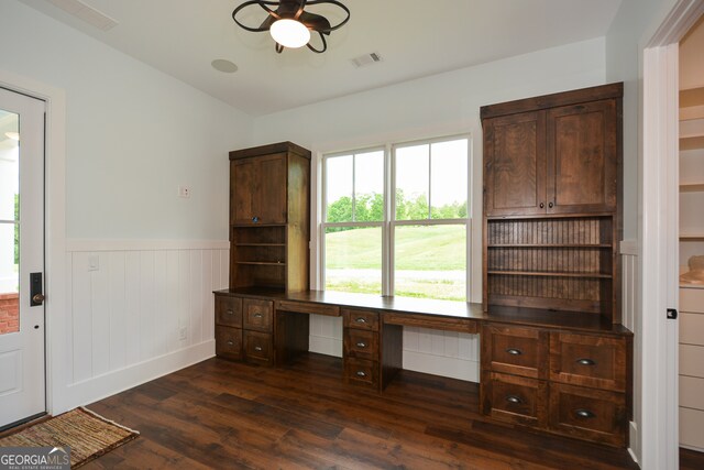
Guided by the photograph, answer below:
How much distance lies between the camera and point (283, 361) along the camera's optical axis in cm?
339

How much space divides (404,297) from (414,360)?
2.07 feet

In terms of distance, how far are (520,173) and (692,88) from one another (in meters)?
1.11

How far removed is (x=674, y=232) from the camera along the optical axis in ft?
5.88

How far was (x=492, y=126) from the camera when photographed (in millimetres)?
2613

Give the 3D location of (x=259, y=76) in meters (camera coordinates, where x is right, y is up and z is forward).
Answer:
(-0.93, 1.58, 3.25)

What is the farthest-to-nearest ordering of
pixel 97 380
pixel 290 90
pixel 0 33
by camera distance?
pixel 290 90 > pixel 97 380 > pixel 0 33

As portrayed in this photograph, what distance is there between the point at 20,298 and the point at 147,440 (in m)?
1.37

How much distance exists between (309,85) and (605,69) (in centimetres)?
262

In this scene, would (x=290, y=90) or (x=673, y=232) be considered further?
(x=290, y=90)

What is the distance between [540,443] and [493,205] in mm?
1664

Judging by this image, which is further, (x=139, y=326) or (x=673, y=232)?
(x=139, y=326)

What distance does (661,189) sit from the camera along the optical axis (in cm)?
181

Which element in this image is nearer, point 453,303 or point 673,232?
point 673,232

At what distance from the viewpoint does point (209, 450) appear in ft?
6.66

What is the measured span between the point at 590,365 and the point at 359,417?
63.6 inches

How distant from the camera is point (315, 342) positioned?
381 cm

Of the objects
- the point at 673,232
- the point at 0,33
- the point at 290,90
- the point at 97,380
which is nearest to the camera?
the point at 673,232

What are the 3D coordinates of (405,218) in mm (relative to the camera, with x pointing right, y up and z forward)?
(557, 172, 3393)

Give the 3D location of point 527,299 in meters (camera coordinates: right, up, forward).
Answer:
(1.50, -0.55, 2.77)

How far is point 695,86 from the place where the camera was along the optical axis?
2.13 metres

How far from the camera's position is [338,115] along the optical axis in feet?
12.2

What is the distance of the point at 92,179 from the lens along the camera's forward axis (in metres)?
2.68
